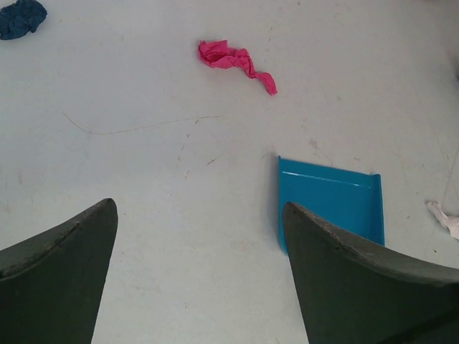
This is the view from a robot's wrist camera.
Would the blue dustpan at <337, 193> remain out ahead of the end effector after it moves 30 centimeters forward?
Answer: No
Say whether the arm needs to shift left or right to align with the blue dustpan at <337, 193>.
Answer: right
